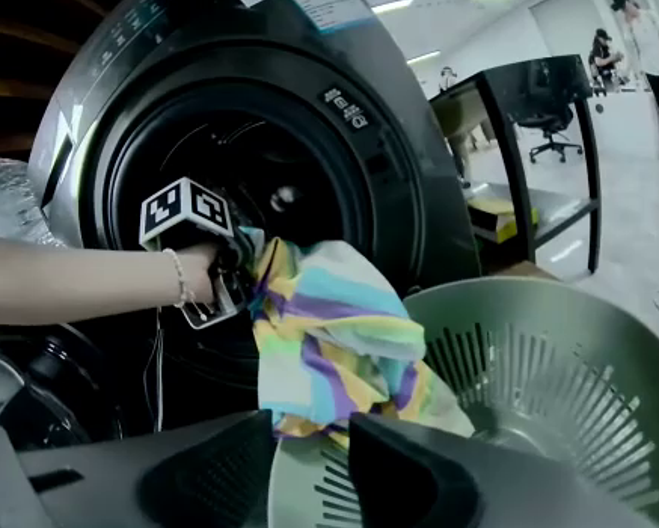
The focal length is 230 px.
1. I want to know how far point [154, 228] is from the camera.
The depth is 198 millimetres.
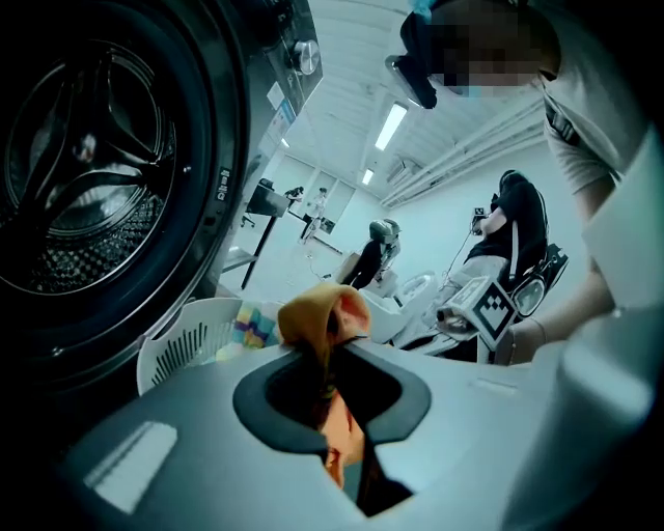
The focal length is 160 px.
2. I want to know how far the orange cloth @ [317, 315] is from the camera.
The depth is 94 millimetres.
